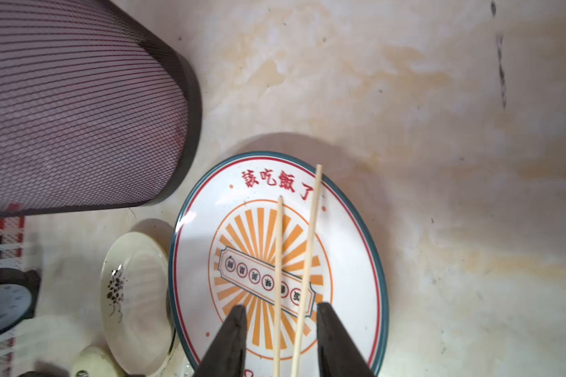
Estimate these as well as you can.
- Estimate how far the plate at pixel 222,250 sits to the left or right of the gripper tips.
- Looks like 5.5 cm left.
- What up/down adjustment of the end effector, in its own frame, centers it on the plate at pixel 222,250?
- Move 5.7 cm down.
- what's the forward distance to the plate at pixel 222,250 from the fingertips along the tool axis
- About 11.3 cm along the axis.
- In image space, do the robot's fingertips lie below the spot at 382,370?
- No.
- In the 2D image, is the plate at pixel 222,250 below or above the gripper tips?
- In the 2D image, the plate at pixel 222,250 is above the gripper tips.
